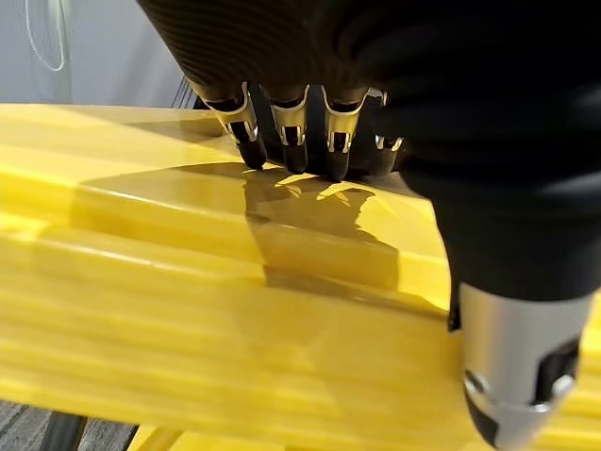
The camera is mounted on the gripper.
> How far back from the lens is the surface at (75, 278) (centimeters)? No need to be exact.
8
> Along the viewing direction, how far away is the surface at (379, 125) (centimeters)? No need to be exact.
6
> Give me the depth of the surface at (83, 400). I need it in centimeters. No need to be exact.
9
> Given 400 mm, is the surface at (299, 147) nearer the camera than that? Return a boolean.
true
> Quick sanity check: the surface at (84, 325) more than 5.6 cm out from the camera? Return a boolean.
true
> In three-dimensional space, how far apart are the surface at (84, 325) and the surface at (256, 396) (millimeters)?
55
